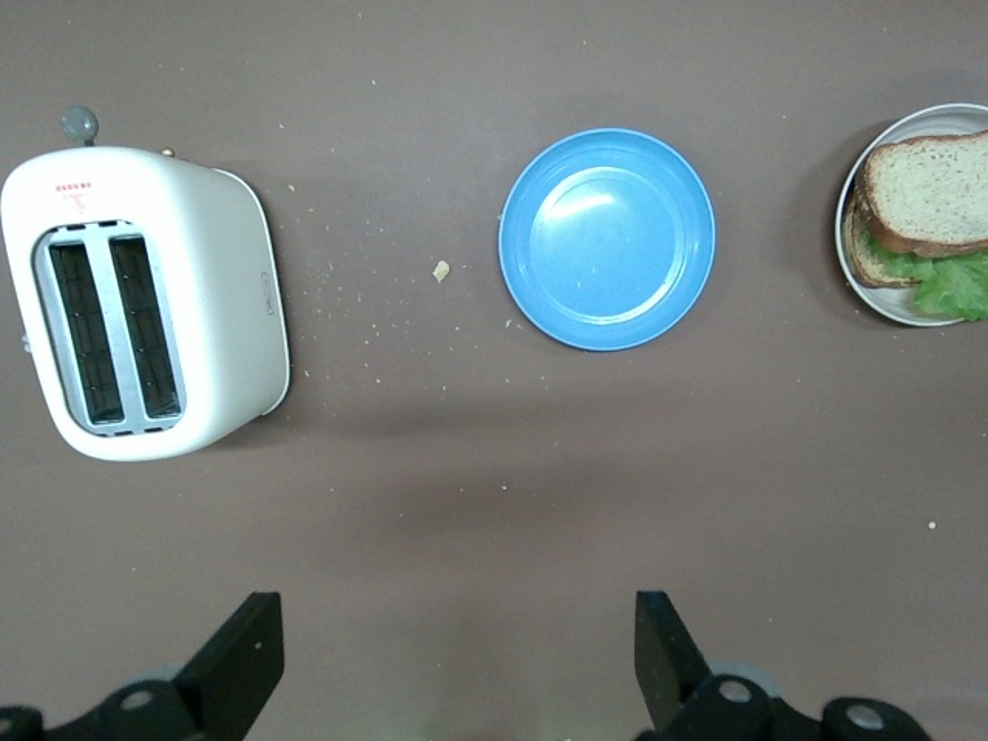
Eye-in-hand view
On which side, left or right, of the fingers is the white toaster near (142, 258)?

left

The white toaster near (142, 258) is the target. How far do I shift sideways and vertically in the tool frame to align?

24.6 centimetres left / 12.4 centimetres up

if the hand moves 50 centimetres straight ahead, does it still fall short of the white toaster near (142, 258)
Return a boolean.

False

